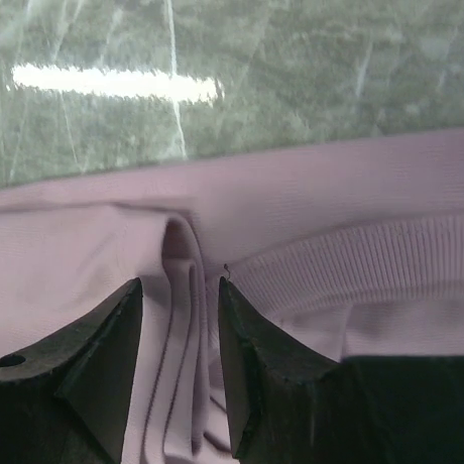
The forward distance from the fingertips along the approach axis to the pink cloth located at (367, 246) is 8 millimetres.
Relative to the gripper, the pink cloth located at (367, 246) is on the right.
